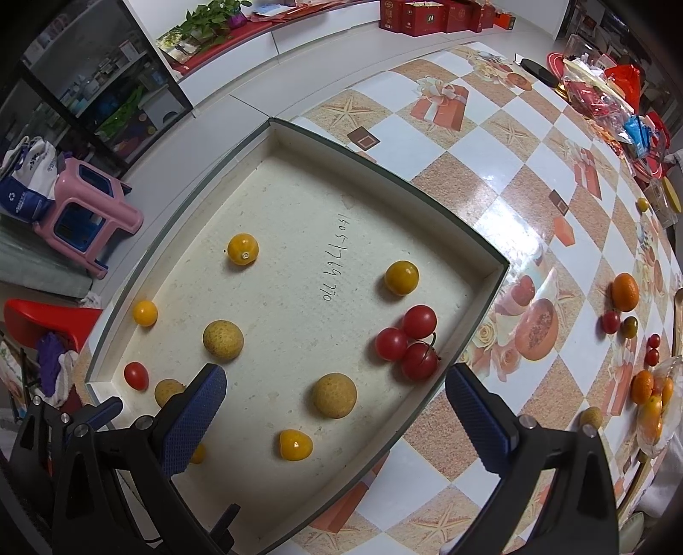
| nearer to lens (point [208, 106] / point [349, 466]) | point [349, 466] |
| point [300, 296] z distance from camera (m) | 0.18 |
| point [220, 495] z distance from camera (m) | 0.15 |
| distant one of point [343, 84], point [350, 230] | point [343, 84] |
